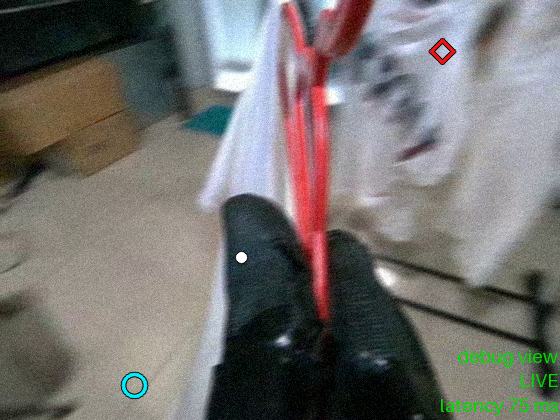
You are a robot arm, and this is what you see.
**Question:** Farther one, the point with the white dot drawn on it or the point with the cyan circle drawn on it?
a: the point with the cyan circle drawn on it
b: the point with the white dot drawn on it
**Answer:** a

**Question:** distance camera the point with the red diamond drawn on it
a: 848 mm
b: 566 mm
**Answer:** b

